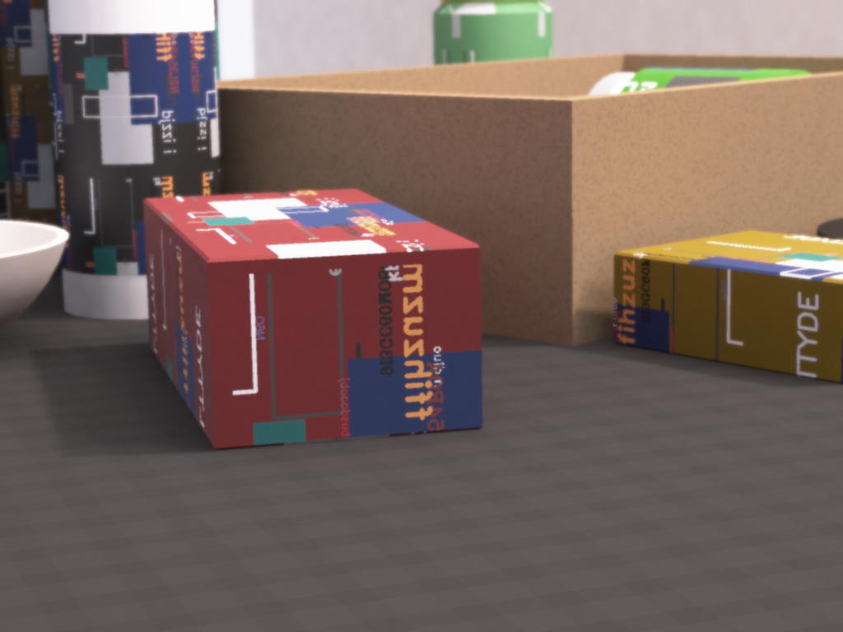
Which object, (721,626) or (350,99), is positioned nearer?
(721,626)

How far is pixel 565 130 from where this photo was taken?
556 millimetres

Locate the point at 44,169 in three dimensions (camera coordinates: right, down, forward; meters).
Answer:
(-0.155, -0.060, 0.758)

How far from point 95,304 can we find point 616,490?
273mm

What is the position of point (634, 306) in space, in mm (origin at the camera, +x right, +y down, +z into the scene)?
(64, -3, 558)

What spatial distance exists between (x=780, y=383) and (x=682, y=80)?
0.962ft

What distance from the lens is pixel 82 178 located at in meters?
0.621

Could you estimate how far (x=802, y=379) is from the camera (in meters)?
0.513

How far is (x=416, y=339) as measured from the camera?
0.453 m

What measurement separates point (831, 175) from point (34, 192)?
32.1 centimetres

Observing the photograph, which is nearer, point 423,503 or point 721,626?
point 721,626

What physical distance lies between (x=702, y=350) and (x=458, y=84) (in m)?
0.292

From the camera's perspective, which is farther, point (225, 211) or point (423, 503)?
point (225, 211)

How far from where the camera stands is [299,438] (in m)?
0.450

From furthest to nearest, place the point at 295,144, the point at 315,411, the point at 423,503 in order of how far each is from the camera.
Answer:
the point at 295,144
the point at 315,411
the point at 423,503

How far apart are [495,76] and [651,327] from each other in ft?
0.951

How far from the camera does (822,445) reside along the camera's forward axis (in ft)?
1.444

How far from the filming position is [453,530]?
377 mm

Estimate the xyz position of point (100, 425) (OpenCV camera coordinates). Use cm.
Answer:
(-8.2, 2.8, 47.3)

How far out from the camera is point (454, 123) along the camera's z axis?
58.5 cm

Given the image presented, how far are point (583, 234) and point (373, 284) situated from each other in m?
0.132

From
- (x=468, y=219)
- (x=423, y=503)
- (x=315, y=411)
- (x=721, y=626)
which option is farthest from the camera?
(x=468, y=219)

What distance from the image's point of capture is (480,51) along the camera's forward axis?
0.901m
